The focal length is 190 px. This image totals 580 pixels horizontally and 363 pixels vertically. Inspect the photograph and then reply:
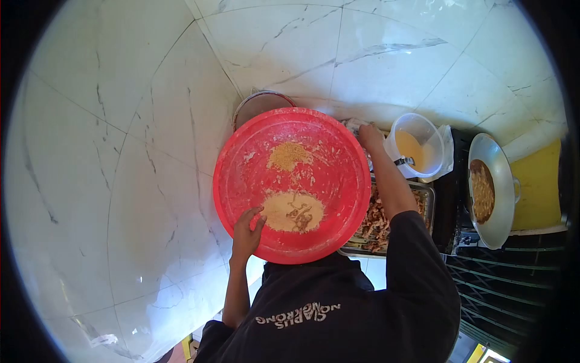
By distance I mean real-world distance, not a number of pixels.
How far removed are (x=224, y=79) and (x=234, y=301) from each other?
601 mm

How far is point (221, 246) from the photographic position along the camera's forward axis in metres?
0.59

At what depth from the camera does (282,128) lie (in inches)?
23.78

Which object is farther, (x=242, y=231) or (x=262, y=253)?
(x=262, y=253)

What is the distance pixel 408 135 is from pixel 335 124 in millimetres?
305

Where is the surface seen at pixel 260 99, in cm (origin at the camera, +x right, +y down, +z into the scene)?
(-10.2, -27.8, 60.7)

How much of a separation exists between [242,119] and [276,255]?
479mm

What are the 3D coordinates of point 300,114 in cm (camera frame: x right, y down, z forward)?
(3.2, -19.1, 53.1)

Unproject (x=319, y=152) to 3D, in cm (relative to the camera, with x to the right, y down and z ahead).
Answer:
(10.7, -9.3, 64.4)

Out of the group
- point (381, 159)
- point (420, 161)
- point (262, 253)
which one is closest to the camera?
point (381, 159)

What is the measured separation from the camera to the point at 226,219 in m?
0.50

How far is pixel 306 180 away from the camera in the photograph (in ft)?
2.12

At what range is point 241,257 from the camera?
15.65 inches

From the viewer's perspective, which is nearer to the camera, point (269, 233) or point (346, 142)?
point (346, 142)

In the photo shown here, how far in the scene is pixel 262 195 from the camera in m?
0.66

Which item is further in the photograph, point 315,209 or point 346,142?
point 315,209

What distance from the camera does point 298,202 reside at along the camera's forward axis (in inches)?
24.77

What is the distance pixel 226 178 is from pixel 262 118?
215 millimetres

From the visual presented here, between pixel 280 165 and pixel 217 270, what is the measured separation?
0.45m

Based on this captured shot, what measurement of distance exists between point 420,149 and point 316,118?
15.65 inches

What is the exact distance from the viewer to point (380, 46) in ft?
0.97

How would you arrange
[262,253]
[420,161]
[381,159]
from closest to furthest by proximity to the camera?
1. [381,159]
2. [262,253]
3. [420,161]

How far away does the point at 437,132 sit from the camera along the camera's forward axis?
457 millimetres
